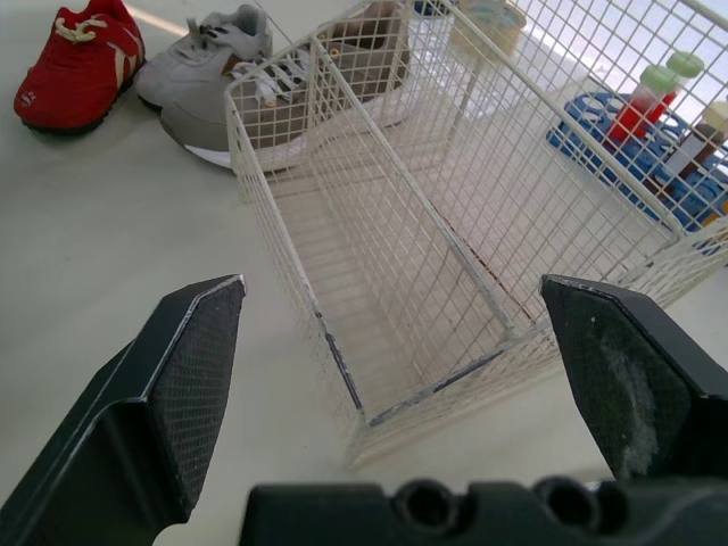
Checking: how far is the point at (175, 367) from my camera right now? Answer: Estimated at 6.6 centimeters.
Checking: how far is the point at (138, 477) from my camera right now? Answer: Estimated at 6.2 centimeters.
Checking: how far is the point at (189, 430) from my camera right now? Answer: Estimated at 7.1 centimeters.
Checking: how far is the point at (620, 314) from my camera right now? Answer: Estimated at 7.3 centimeters.
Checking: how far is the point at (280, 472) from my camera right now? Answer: Estimated at 26.5 centimeters.
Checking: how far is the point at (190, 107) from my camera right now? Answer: Estimated at 37.2 centimeters.
